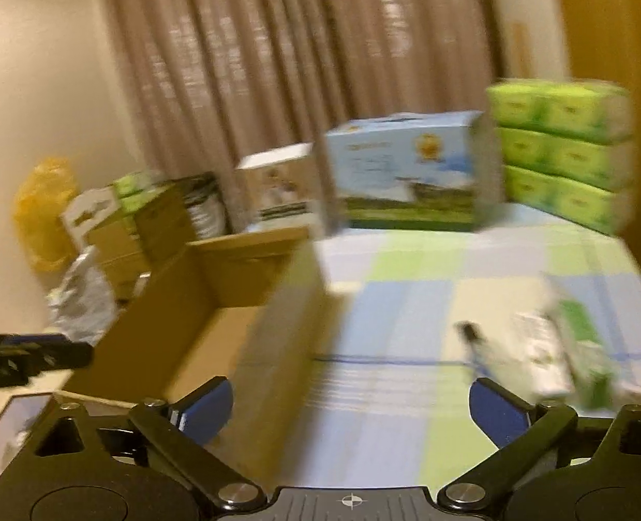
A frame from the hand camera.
Work out how far the spot at (67, 169) is from the camera's viewpoint. Measure in metres. Format: JSON -> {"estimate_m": 1.47}
Work out how far the spot at (151, 274) is from the camera's viewpoint. Measure in metres. Format: JSON -> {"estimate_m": 1.31}
Work out how far the spot at (535, 161) is from the camera's viewpoint. Measure in metres. Format: JSON -> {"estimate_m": 0.64}
Work out how far the spot at (73, 321) is from the camera's viewpoint. Measure in metres. Format: JSON -> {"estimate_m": 1.13}
Work out how far the spot at (277, 69) is from the camera's viewpoint. Measure in metres. Format: JSON -> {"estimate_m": 1.54}
Work out how far the spot at (86, 187) is from the camera's viewpoint. Measure in metres. Format: JSON -> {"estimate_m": 1.76}
